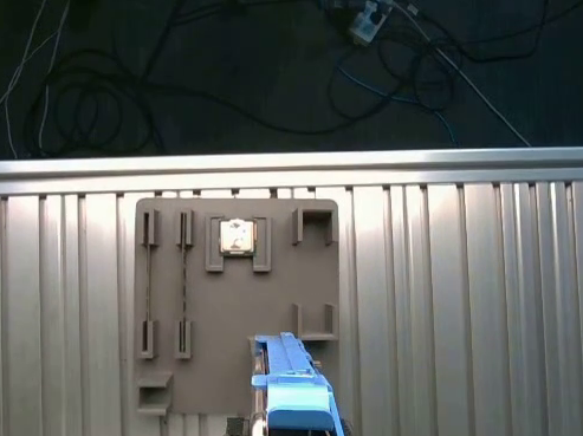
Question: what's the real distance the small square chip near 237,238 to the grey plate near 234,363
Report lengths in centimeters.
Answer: 12.5 cm.

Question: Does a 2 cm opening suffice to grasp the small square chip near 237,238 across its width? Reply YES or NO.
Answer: NO.

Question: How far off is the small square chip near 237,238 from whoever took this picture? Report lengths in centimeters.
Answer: 46.4 cm.

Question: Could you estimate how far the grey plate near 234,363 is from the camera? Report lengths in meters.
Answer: 0.470 m.

